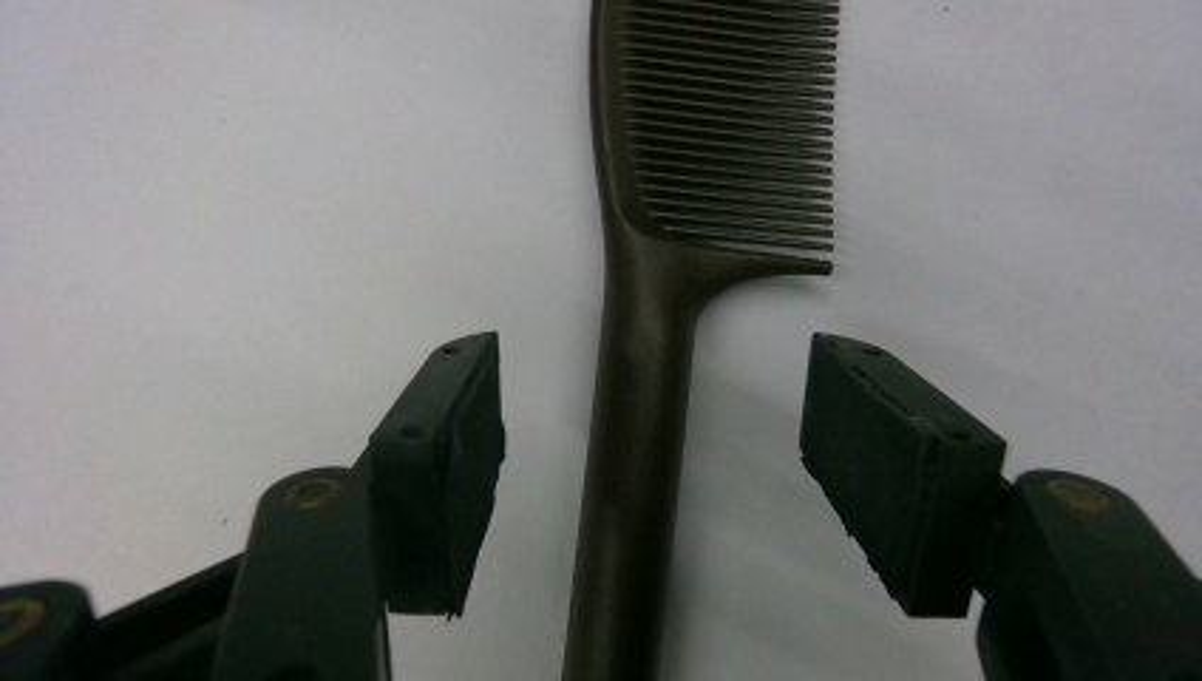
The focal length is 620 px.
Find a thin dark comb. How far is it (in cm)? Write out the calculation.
Pixel: (724, 63)
Edge pixels: (625, 124), (832, 130)
Size in the image = sqrt((832 - 625)^2 + (130 - 124)^2) = 207 px
Physical size ≈ 4.4 cm
Depth = focal length * physical size / size in the image = 620 * 4.4 / 207 = 13.2 cm
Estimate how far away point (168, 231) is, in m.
0.137
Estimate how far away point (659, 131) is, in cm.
12.6
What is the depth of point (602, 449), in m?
0.122
